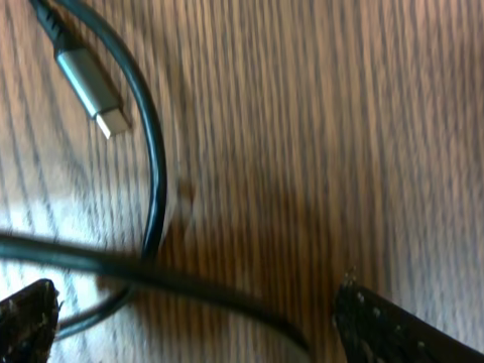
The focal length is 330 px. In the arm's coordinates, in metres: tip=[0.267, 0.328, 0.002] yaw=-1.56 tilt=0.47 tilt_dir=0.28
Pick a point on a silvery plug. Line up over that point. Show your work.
Silvery plug: at (90, 93)
Spot straight below the gripper: (199, 290)
Offset right in the image ≈ -0.033 m
Offset up in the image ≈ 0.060 m
Image right, in the arm's axes = (cos(yaw), sin(yaw)) = (cos(-1.56), sin(-1.56)) = (0.011, -1.000)
Image up, in the arm's axes = (-sin(yaw), cos(yaw)) = (1.000, 0.011)
Move = offset right · image right + offset up · image up = -0.033 · (0.011, -1.000) + 0.060 · (1.000, 0.011) = (0.060, 0.034) m
New position = tip + move = (0.267, 0.328) + (0.060, 0.034) = (0.327, 0.362) m
Length of the move = √(0.060² + 0.034²) = 0.069 m
Already lined up (within 0.02 m)? 0.069 ≥ 0.02, so no
